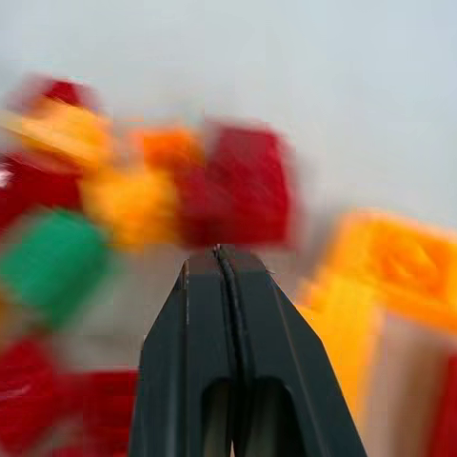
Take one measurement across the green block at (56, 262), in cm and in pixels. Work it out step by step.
Physical span ~ 4.0 cm
Endpoints: (16, 302), (96, 225)
Span in pixels = sqrt((96 - 16)**2 + (302 - 225)**2) = 111 px
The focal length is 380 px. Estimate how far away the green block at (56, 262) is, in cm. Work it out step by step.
Distance = focal length * physical span / span in pixels = 380 * 4.0 / 111 = 13.7 cm
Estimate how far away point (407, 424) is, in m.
0.12
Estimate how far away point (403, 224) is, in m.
0.14
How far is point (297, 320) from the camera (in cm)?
6.6
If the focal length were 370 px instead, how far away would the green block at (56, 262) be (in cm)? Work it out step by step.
Distance = focal length * physical span / span in pixels = 370 * 4.0 / 111 = 13.3 cm
